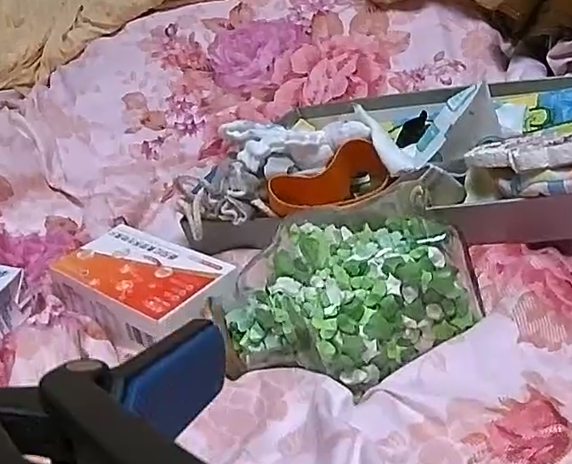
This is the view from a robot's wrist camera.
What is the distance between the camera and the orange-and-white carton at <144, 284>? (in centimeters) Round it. 43 cm.
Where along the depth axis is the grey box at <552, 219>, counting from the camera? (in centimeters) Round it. 39 cm.
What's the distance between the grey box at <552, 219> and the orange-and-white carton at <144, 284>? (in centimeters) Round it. 27 cm.
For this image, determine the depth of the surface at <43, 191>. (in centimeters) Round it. 68 cm.
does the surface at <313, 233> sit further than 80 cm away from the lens No.
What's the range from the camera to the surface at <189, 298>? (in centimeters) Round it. 41 cm.
